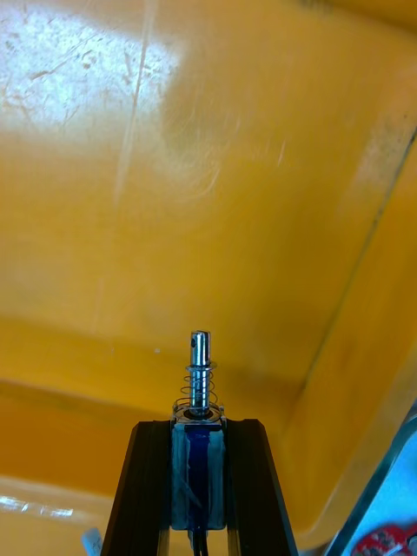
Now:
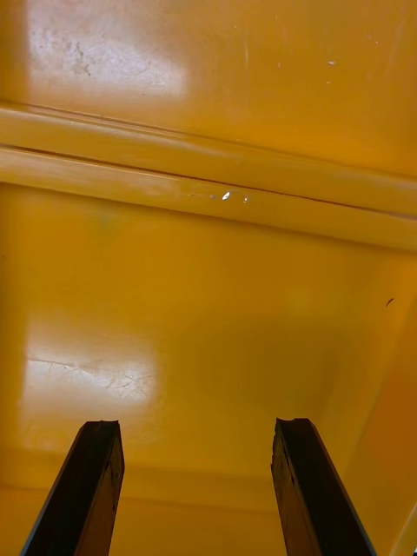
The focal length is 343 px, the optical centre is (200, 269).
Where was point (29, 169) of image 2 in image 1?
out of view
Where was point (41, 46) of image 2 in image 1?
out of view
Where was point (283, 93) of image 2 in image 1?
[117, 367]
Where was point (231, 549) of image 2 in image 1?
out of view
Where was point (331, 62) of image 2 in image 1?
[155, 351]
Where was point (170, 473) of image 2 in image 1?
out of view
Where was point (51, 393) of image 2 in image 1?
out of view
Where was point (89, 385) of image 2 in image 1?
out of view
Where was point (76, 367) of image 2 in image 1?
out of view
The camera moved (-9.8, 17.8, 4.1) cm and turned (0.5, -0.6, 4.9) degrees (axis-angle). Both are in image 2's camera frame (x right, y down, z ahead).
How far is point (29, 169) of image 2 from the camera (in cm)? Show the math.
Same point in image 1: out of view, so can't triangulate
Estimated depth: about 14.9 cm
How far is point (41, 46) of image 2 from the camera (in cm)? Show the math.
Same point in image 1: out of view, so can't triangulate
Estimated depth: about 18.9 cm
